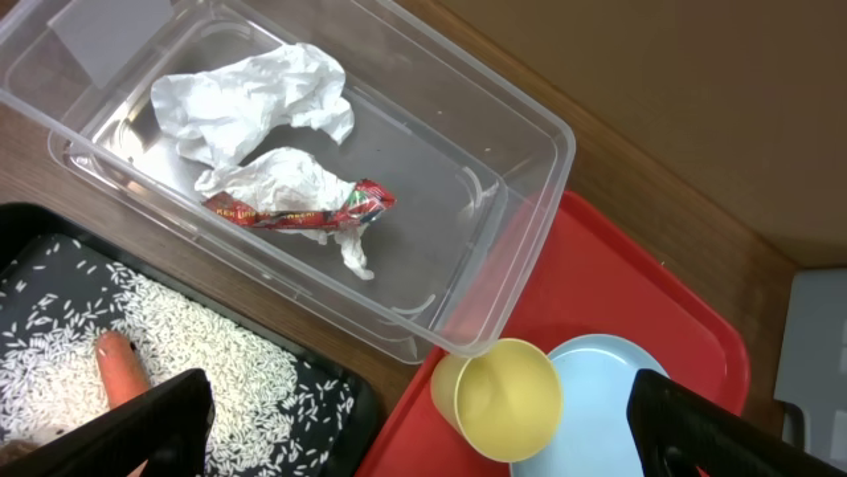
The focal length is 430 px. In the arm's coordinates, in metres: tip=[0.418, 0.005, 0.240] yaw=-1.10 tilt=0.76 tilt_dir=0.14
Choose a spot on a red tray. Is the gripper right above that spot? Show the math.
Red tray: pixel (601, 290)
Where the gripper would land: (322, 362)
Error right in the picture ≈ 0.260 m
Error up in the picture ≈ 0.068 m
Picture right, in the arm's axes = (cos(yaw), sin(yaw)) = (cos(-1.10), sin(-1.10)) = (0.454, -0.891)
Picture up, in the arm's axes = (-sin(yaw), cos(yaw)) = (0.891, 0.454)
Move = error right × picture right + error up × picture up = 0.260 × (0.454, -0.891) + 0.068 × (0.891, 0.454) = (0.179, -0.201) m
Goal = tip + move = (0.418, 0.005) + (0.179, -0.201) = (0.597, -0.196) m
Length of the move = √(0.179² + (-0.201)²) = 0.269 m
Lined up (within 0.02 m)? 0.269 ≥ 0.02, so no
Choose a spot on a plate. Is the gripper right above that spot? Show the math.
Plate: pixel (598, 359)
Where the gripper would land: (322, 362)
Error right in the picture ≈ 0.249 m
Error up in the picture ≈ 0.004 m
Picture right, in the arm's axes = (cos(yaw), sin(yaw)) = (cos(-1.10), sin(-1.10)) = (0.454, -0.891)
Picture up, in the arm's axes = (-sin(yaw), cos(yaw)) = (0.891, 0.454)
Move = error right × picture right + error up × picture up = 0.249 × (0.454, -0.891) + 0.004 × (0.891, 0.454) = (0.117, -0.220) m
Goal = tip + move = (0.418, 0.005) + (0.117, -0.220) = (0.535, -0.215) m
Length of the move = √(0.117² + (-0.220)²) = 0.249 m
Lined up (within 0.02 m)? 0.249 ≥ 0.02, so no
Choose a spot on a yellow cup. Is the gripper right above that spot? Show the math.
Yellow cup: pixel (498, 402)
Where the gripper would land: (322, 362)
Error right in the picture ≈ 0.127 m
Error up in the picture ≈ -0.026 m
Picture right, in the arm's axes = (cos(yaw), sin(yaw)) = (cos(-1.10), sin(-1.10)) = (0.454, -0.891)
Picture up, in the arm's axes = (-sin(yaw), cos(yaw)) = (0.891, 0.454)
Move = error right × picture right + error up × picture up = 0.127 × (0.454, -0.891) + (-0.026) × (0.891, 0.454) = (0.034, -0.125) m
Goal = tip + move = (0.418, 0.005) + (0.034, -0.125) = (0.452, -0.120) m
Length of the move = √(0.034² + (-0.125)²) = 0.130 m
Lined up (within 0.02 m)? 0.130 ≥ 0.02, so no
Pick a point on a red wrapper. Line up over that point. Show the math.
Red wrapper: pixel (368, 200)
Where the gripper would land: (322, 362)
Error right in the picture ≈ 0.019 m
Error up in the picture ≈ 0.112 m
Picture right, in the arm's axes = (cos(yaw), sin(yaw)) = (cos(-1.10), sin(-1.10)) = (0.454, -0.891)
Picture up, in the arm's axes = (-sin(yaw), cos(yaw)) = (0.891, 0.454)
Move = error right × picture right + error up × picture up = 0.019 × (0.454, -0.891) + 0.112 × (0.891, 0.454) = (0.108, 0.034) m
Goal = tip + move = (0.418, 0.005) + (0.108, 0.034) = (0.526, 0.039) m
Length of the move = √(0.108² + 0.034²) = 0.113 m
Lined up before moving (within 0.02 m)? 0.113 ≥ 0.02, so no
